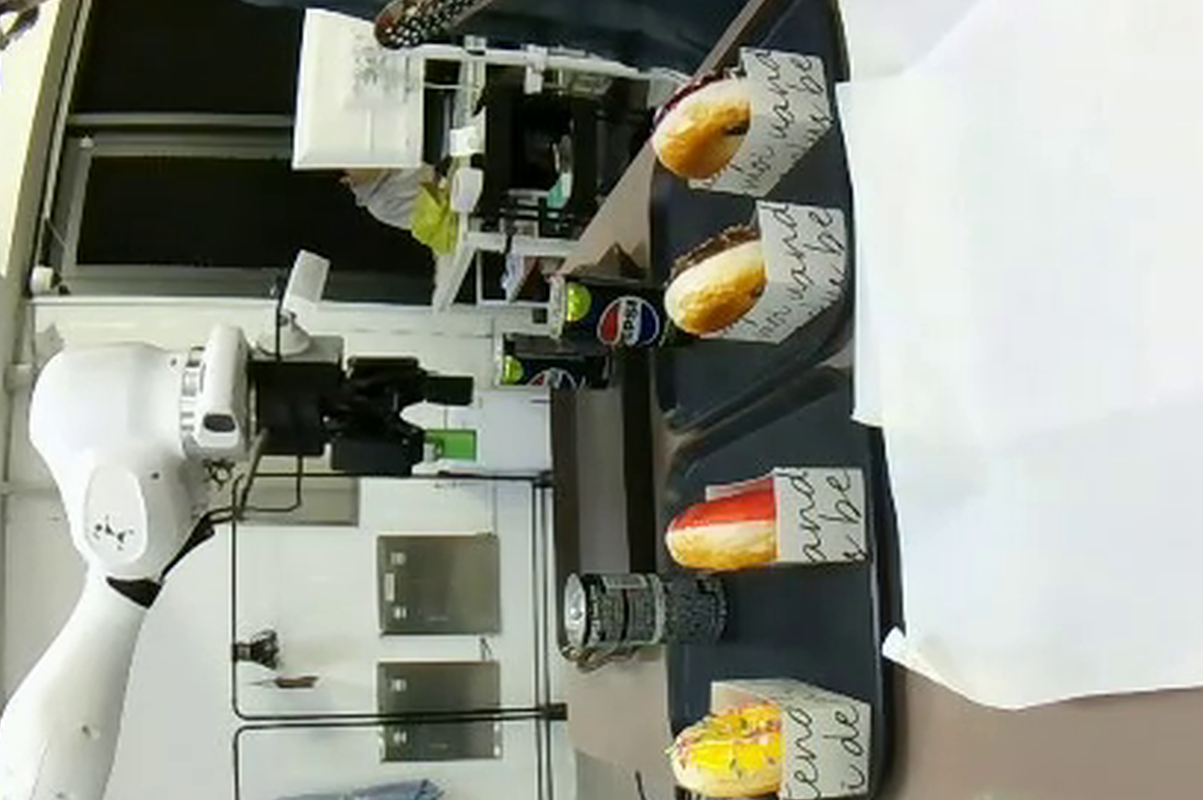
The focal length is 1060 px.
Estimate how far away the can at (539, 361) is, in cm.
104.1
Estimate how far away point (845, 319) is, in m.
0.609
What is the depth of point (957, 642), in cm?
45.3
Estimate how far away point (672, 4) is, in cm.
76.2
